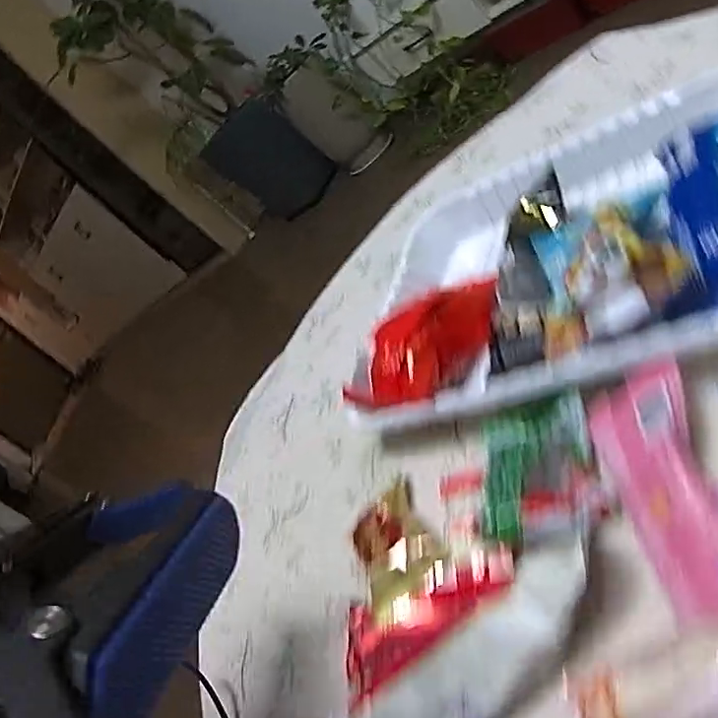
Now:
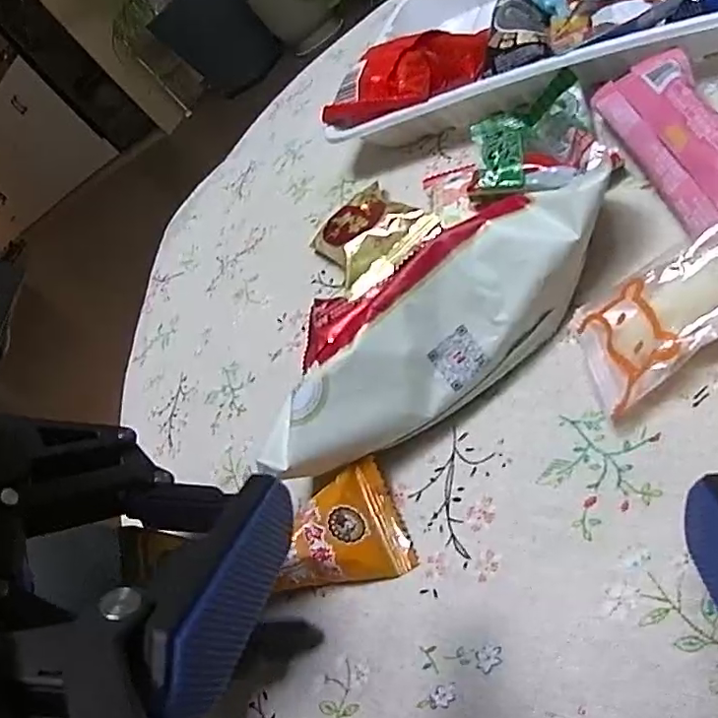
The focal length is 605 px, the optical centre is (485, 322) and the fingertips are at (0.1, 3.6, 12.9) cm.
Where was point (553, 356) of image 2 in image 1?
[547, 705]
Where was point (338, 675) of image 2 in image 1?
out of view
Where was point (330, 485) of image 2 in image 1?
out of view
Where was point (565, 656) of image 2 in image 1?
out of view
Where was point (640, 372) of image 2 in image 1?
out of view
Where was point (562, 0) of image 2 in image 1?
[560, 276]
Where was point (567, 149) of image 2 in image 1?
[566, 482]
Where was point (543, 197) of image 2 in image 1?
[530, 574]
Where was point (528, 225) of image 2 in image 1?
[513, 614]
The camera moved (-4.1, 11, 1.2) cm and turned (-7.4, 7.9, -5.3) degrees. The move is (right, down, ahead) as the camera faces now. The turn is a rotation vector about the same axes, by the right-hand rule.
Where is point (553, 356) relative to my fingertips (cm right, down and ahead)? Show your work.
In image 1: (547, 705)
Lens distortion: too large to triangulate
Estimated depth ≈ 20.3 cm
Right of the camera = (x − centre x) × depth ÷ focal length = (553 − 485) × 20.3 ÷ 605 = 2.3 cm
Down from the camera = (y − centre y) × depth ÷ focal length = (356 − 322) × 20.3 ÷ 605 = 1.1 cm
Offset = (right, down, depth) − fingertips = (2.3, 1.1, 20.3) − (0.1, 3.6, 12.9) = (2.2, -2.5, 7.4) cm
If I closed now, would that point be between the fingertips? no
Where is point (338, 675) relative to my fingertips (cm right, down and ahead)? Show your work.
In image 1: out of view, so can't triangulate
Estimated depth ≈ 16.1 cm
Right of the camera ≈ -4.6 cm
Down from the camera ≈ 11.0 cm
Offset = (right, down, depth) − fingertips = (-4.6, 11.0, 16.1) − (0.1, 3.6, 12.9) = (-4.7, 7.4, 3.2) cm
If I closed now, would that point be between the fingertips? no
